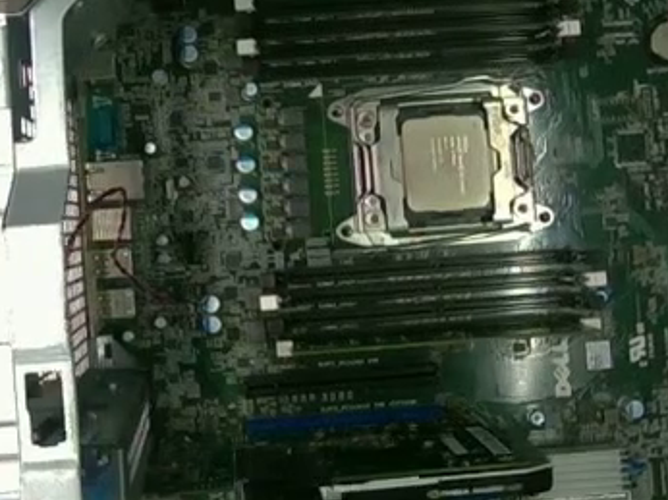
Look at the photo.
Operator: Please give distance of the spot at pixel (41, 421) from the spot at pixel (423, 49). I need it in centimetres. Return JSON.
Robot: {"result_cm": 24.7}
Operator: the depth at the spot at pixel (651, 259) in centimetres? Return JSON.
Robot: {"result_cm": 38.5}
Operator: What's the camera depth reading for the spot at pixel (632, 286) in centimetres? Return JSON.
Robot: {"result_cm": 38.4}
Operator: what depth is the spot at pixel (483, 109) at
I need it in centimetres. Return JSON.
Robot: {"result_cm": 36.4}
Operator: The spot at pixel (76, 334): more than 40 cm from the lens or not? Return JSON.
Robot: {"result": false}
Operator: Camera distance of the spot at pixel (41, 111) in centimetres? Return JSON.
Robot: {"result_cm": 21.0}
